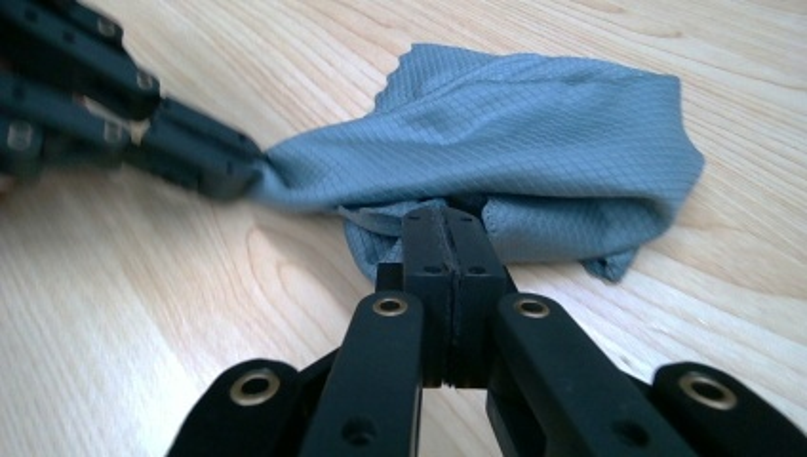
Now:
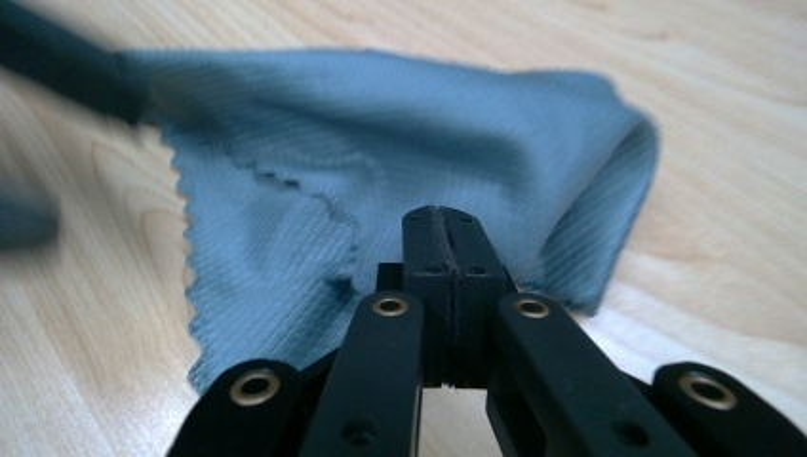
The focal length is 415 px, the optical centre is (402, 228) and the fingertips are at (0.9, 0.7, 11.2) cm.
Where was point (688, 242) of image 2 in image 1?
[703, 212]
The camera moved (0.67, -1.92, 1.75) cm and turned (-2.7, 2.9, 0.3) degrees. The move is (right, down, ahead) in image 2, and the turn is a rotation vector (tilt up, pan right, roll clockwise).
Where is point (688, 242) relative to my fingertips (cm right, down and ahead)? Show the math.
Match in image 1: (703, 212)
Lens distortion: small
Corrected for the turn = (703, 212) rotated by (2.7, -2.9, -0.3) degrees = (673, 192)
Disparity in y = 192 − 242 = -50 px
Pixels from centre = 192 − 228 = -36 px
Depth = (focal length × move down − pixels from centre × move ahead) / disparity = (415 × (-1.92) − (-36) × 1.75) / (-50) = (-796.8 − (-63)) / (-50) = -733.8 / (-50) = 14.7 cm
Right of the camera = (x − centre x) × depth / focal length = (688 − 402) × 14.7 / 415 = 10.1 cm
Down from the camera = (y − centre y) × depth / focal length = (242 − 228) × 14.7 / 415 = 0.5 cm
From the fingertips = (right, down, depth) − fingertips = (10.1, 0.5, 14.7) − (0.9, 0.7, 11.2) = (9.2, -0.2, 3.5) cm
Between the fingers? no
